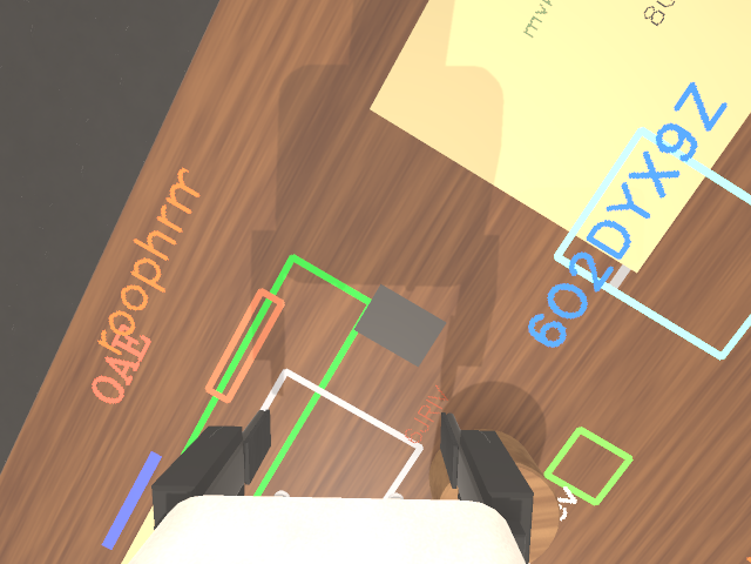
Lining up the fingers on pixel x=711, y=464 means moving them 8 inches right and 1 inch down.
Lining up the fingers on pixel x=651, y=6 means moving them 5 inches right and 8 inches up.
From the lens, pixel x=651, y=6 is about 6 inches away.
